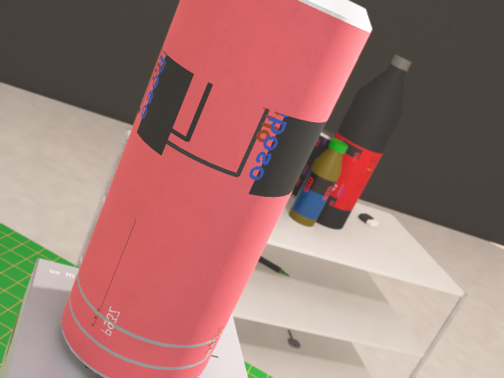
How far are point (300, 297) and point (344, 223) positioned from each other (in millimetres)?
156

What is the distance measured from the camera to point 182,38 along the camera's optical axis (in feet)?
0.514

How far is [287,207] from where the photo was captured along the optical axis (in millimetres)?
1049

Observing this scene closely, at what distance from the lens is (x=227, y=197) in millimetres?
162

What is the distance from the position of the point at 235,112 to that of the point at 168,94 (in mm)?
20

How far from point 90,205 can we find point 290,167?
220.4 cm

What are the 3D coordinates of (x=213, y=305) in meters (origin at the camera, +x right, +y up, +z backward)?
(-0.012, -0.035, -0.179)

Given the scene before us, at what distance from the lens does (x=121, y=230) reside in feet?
0.564

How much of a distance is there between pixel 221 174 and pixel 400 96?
87.0 cm

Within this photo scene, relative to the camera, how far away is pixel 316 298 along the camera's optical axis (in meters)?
1.096

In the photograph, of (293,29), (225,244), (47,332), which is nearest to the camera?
(293,29)

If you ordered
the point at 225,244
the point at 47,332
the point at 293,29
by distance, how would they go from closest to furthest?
the point at 293,29
the point at 225,244
the point at 47,332

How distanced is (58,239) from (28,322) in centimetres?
186.7

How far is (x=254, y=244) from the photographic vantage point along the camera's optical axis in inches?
6.96

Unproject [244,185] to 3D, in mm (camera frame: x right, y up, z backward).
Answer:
(-2, 1, -162)

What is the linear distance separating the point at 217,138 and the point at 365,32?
49 mm

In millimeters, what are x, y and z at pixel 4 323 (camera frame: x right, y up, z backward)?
(-187, -102, -447)

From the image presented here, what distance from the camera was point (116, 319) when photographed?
177 mm

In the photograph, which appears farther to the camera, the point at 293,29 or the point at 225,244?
the point at 225,244

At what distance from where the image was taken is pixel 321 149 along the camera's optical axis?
1.072 meters

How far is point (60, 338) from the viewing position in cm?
19.7

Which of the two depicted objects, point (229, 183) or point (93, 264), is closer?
point (229, 183)

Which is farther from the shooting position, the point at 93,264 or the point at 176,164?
the point at 93,264
